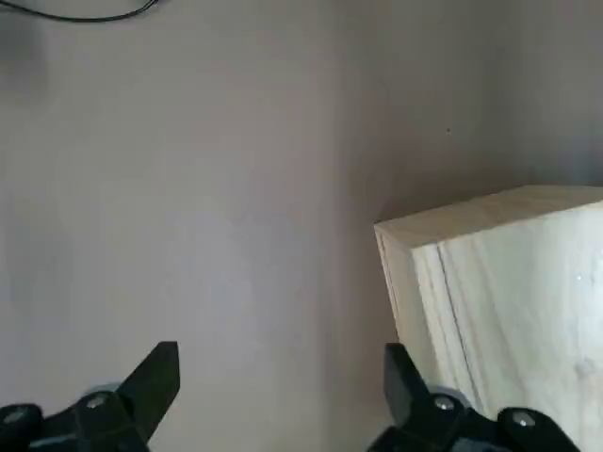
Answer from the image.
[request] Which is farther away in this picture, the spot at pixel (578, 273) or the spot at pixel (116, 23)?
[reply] spot at pixel (116, 23)
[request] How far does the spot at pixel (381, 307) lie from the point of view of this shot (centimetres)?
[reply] 61.6
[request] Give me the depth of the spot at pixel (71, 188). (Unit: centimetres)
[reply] 58.8
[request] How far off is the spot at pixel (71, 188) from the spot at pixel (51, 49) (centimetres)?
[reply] 21.4
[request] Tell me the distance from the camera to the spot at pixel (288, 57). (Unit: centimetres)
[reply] 56.1
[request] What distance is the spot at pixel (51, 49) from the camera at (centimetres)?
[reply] 55.9
